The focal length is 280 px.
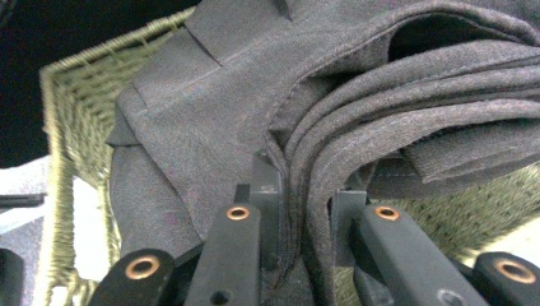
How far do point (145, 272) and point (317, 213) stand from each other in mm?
43

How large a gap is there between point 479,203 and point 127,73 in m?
0.320

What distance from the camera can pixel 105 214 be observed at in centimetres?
20.6

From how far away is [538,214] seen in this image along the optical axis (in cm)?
21.6

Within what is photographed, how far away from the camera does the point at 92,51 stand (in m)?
0.229

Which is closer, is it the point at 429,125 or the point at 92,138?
the point at 429,125

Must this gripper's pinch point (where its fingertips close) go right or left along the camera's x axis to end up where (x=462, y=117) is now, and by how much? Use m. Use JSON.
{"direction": "right", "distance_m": 0.038}

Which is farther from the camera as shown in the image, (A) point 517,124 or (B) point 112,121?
(B) point 112,121

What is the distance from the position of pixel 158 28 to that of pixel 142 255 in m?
0.227

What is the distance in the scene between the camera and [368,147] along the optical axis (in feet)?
0.226

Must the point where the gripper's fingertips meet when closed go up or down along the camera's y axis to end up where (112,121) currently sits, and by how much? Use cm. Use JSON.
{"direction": "up", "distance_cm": 3.8}

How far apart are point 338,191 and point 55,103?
23.7 cm

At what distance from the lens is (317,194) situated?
0.073 metres

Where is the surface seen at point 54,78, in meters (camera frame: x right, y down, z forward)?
(-0.178, -0.061, 0.226)

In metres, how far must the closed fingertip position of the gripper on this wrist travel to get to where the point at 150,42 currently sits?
0.200

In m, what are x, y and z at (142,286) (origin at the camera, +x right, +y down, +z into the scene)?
(-0.024, 0.025, 0.052)

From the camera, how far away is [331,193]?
7.2 cm

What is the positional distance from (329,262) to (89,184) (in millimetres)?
210

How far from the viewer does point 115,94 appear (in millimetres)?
262

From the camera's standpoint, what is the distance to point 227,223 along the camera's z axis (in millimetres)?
66

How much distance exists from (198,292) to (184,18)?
0.795 feet

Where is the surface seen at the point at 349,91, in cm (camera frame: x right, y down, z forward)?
(2.2, -1.7, 7.5)

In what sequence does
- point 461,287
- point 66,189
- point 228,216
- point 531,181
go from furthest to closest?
point 531,181 > point 66,189 > point 228,216 > point 461,287

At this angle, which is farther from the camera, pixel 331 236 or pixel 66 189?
pixel 66 189

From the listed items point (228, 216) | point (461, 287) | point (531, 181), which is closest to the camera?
point (461, 287)

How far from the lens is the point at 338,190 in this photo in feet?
0.241

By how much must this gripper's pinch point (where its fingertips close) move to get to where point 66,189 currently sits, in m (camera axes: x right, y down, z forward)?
(-0.138, 0.017, 0.063)
